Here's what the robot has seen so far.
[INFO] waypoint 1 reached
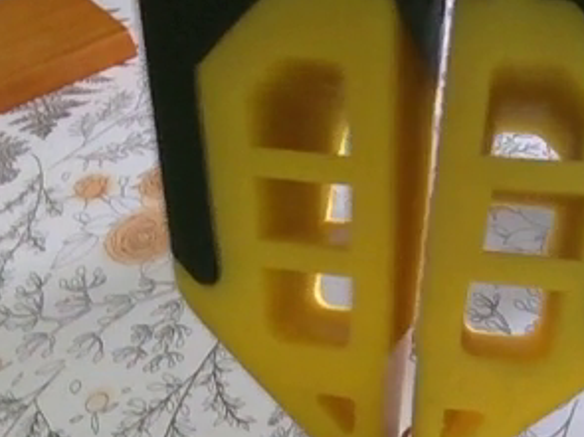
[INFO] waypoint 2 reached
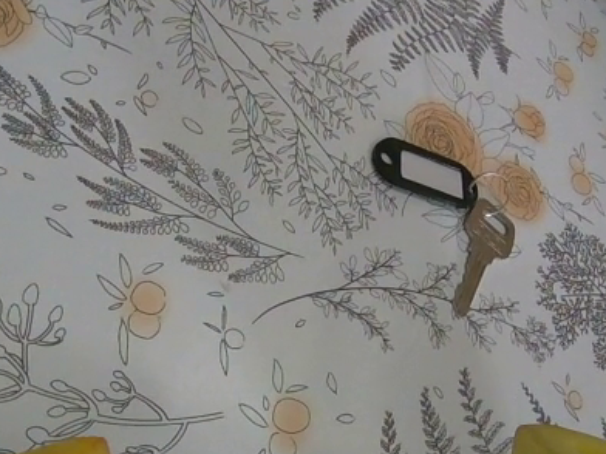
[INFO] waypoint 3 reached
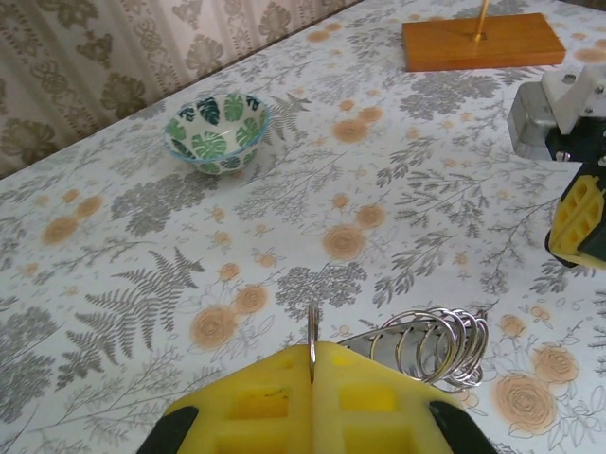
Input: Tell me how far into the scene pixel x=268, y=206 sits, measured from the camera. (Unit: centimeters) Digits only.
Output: 40.8
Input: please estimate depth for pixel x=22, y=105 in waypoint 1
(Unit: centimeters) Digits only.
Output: 49.2
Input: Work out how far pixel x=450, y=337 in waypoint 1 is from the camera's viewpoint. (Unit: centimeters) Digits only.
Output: 8.4
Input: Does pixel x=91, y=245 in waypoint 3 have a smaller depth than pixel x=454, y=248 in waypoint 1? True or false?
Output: False
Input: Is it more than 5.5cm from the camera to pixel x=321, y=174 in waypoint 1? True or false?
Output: True
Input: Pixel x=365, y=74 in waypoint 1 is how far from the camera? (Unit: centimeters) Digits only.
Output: 7.8
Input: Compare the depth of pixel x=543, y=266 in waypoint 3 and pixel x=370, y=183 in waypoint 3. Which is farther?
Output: pixel x=370, y=183 in waypoint 3
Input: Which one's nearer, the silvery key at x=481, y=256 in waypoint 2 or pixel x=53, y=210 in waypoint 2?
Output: pixel x=53, y=210 in waypoint 2
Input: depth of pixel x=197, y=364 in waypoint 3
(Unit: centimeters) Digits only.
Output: 30.9
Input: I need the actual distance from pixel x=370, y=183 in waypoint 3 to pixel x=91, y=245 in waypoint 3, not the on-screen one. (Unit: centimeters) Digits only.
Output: 31.6
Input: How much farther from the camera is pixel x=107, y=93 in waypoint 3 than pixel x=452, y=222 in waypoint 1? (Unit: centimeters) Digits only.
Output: 45.0
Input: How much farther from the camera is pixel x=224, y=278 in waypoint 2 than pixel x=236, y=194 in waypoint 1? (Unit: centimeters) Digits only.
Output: 10.8
